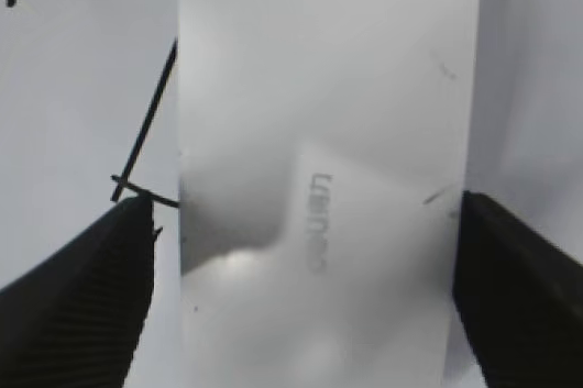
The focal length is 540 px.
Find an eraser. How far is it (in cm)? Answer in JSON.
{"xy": [326, 93], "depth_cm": 11.0}
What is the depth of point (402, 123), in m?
0.11
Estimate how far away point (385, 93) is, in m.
0.11
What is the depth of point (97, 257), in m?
0.09
